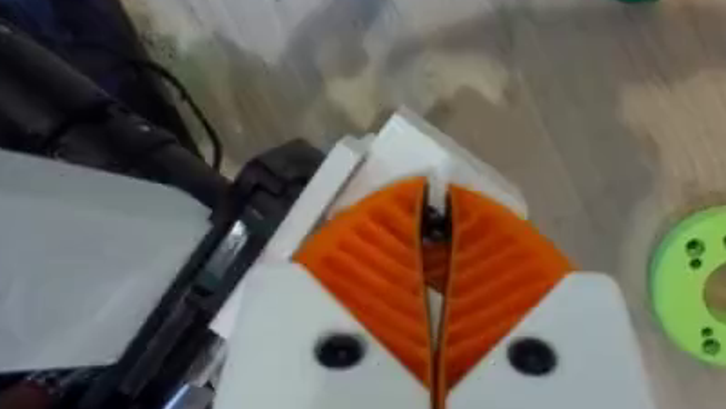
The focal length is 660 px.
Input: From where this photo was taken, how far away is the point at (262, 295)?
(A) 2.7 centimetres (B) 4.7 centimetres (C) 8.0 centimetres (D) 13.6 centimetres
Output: (D)
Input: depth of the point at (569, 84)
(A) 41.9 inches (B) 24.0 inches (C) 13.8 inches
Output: (C)
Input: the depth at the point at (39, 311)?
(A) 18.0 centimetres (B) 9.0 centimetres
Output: (A)
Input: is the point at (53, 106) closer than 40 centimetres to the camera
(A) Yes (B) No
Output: (A)
